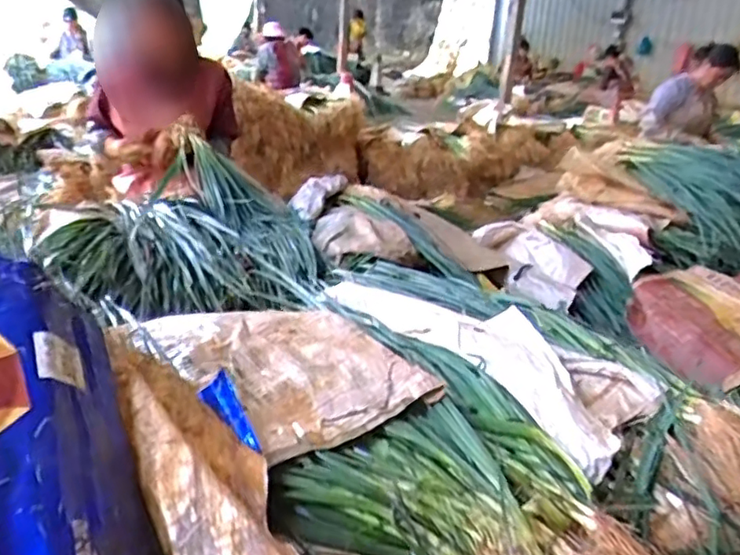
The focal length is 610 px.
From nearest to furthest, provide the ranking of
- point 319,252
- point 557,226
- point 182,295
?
point 182,295, point 319,252, point 557,226

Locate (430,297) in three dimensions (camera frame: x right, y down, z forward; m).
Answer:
(0.104, 0.035, 1.068)

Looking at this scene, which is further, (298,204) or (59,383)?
(298,204)

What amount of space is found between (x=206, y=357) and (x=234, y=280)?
0.556 metres

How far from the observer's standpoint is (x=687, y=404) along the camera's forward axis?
2.563ft

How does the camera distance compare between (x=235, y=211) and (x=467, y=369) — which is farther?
(x=235, y=211)

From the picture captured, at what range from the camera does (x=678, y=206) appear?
221.8 centimetres

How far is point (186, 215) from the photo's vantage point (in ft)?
5.007

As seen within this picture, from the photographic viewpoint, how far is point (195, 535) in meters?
0.459

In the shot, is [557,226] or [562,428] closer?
[562,428]

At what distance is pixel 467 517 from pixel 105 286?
981 millimetres

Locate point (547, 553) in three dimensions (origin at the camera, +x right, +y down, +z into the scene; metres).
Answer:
(0.166, 0.258, 0.574)

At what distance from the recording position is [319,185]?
1.777 m

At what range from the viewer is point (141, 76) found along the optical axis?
1.874 meters

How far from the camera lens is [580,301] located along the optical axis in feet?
6.738

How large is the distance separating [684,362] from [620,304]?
30.4cm

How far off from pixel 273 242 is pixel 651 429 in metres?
1.020

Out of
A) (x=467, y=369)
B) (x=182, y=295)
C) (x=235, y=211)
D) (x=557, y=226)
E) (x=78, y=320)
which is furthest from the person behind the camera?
(x=557, y=226)

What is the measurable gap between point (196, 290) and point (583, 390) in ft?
2.815

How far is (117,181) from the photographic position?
2.054 meters

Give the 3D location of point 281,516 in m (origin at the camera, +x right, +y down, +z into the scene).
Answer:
(-0.080, 0.217, 0.559)

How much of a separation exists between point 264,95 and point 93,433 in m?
2.482

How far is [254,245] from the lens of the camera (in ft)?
5.050
